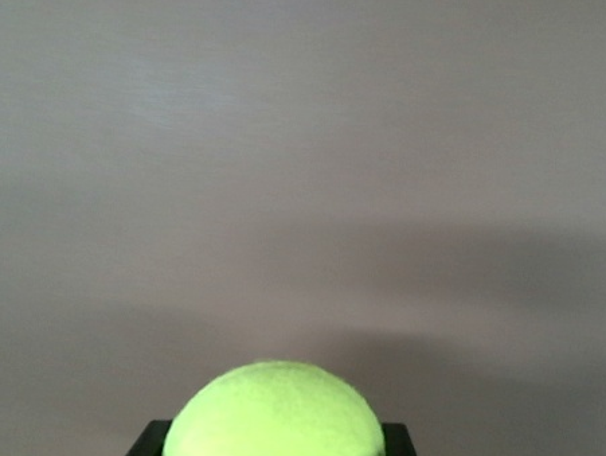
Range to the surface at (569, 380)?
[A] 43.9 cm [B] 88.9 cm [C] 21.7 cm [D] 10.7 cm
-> [C] 21.7 cm
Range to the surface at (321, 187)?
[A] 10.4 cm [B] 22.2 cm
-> [B] 22.2 cm
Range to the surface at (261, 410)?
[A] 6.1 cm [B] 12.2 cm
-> [B] 12.2 cm
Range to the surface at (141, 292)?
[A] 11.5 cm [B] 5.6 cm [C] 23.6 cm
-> [C] 23.6 cm
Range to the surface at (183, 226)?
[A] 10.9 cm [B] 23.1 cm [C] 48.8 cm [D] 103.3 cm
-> [B] 23.1 cm
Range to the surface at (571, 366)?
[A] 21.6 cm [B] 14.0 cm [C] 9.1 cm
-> [A] 21.6 cm
